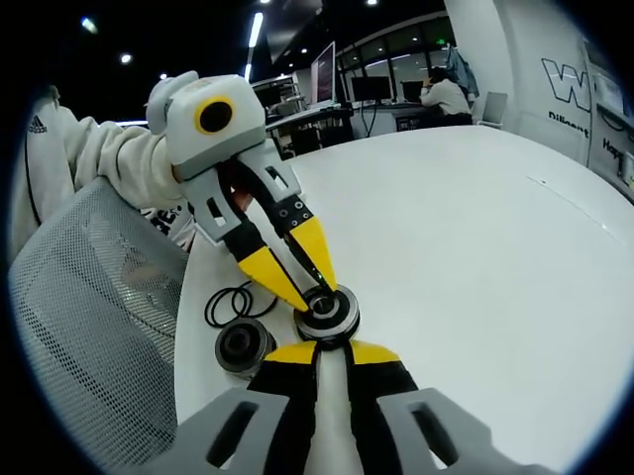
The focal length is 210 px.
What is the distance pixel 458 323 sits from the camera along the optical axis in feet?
0.369

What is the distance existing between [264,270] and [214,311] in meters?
0.092

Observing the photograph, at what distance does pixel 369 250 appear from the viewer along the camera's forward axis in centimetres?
18.9

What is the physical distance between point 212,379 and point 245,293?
0.085 m

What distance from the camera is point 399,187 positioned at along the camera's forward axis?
27.7 cm

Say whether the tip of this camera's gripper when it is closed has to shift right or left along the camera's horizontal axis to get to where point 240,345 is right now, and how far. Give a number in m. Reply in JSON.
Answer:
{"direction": "left", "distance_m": 0.057}

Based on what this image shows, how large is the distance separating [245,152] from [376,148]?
0.402 metres

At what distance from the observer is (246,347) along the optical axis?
0.363 ft

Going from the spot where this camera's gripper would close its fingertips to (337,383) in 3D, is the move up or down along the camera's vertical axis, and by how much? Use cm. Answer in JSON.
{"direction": "down", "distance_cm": 2.0}

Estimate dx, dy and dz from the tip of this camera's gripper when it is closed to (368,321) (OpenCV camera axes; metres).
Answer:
(0.025, -0.009, 0.008)

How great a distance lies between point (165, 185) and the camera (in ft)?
0.545

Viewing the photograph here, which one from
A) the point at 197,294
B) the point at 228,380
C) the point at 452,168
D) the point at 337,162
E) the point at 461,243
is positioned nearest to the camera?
the point at 228,380

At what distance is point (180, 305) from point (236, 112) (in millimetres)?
192

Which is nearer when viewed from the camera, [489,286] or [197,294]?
[489,286]

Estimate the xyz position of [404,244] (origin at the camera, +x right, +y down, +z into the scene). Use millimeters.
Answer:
(74, 2, 184)

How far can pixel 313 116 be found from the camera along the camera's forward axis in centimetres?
59.9

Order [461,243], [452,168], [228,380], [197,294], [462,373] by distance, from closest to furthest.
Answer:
[462,373]
[228,380]
[461,243]
[197,294]
[452,168]

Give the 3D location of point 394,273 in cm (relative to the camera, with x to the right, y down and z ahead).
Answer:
(5.6, 2.5, 16.1)

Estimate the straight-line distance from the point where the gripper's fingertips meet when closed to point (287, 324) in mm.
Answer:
36

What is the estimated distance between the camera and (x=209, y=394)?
10.2cm

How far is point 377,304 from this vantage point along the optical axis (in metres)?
0.142

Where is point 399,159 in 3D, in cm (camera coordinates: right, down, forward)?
(14.8, -16.4, 37.3)

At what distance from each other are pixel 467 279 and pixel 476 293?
0.015m

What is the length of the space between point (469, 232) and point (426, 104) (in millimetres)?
2073

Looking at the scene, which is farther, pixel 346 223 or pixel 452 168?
pixel 452 168

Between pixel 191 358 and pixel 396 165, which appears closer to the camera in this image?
pixel 191 358

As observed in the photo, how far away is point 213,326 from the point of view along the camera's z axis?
0.151 meters
